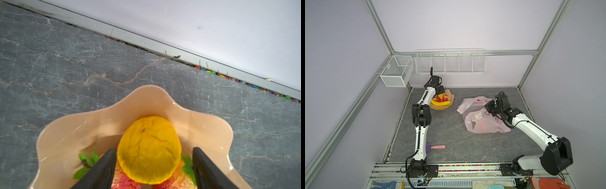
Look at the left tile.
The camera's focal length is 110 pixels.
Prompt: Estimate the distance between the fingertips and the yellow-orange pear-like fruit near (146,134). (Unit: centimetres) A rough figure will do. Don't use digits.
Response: Two centimetres

